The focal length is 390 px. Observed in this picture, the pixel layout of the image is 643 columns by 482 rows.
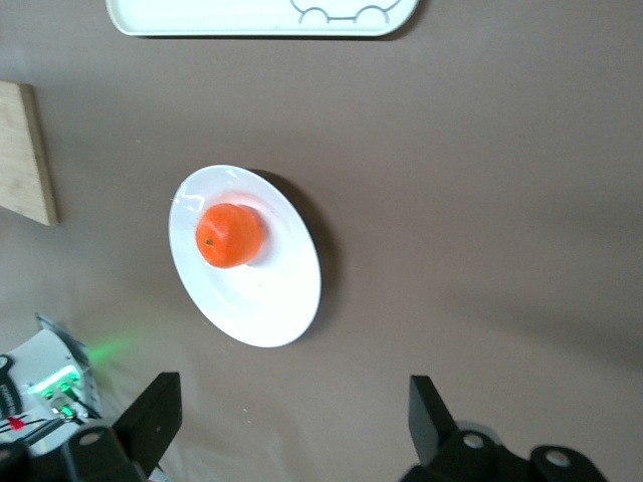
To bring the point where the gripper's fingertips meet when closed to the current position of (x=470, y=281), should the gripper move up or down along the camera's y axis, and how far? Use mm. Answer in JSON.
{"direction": "up", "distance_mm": 24}

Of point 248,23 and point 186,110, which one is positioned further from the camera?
point 186,110

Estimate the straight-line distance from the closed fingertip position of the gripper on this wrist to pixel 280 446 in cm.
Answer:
49.2

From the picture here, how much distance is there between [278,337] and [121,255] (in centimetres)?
34.9

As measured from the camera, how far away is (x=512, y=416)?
378 mm

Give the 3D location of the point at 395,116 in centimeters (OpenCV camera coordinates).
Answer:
(6.3, -11.2, 34.5)

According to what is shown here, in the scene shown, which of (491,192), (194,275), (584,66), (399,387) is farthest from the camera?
(194,275)

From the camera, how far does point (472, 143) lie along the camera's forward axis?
320 millimetres

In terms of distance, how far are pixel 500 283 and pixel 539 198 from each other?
82 millimetres

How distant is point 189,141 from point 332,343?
30.5 centimetres

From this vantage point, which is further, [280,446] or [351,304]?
[280,446]

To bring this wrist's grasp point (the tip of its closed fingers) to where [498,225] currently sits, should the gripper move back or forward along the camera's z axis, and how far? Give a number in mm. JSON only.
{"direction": "forward", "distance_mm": 166}

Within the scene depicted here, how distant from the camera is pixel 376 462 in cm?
49.3

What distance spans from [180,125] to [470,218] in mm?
359

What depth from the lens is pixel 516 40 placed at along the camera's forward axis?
11.13 inches

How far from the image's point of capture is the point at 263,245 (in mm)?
466

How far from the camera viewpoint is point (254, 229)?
437mm

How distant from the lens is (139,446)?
0.115 metres

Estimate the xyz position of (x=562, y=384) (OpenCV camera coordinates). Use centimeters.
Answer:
(21.3, 12.7, 34.4)

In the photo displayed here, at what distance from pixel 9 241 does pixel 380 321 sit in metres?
0.882

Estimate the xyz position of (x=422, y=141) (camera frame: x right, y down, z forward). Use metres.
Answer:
(0.086, -0.089, 0.339)

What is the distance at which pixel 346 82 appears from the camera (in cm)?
35.8

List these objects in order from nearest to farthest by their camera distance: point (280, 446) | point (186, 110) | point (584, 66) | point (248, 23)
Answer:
point (584, 66), point (248, 23), point (186, 110), point (280, 446)

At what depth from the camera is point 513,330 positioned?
0.352 metres

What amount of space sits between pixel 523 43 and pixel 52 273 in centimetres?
89.9

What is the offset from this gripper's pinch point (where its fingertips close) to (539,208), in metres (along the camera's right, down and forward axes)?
(0.183, -0.087, 0.146)
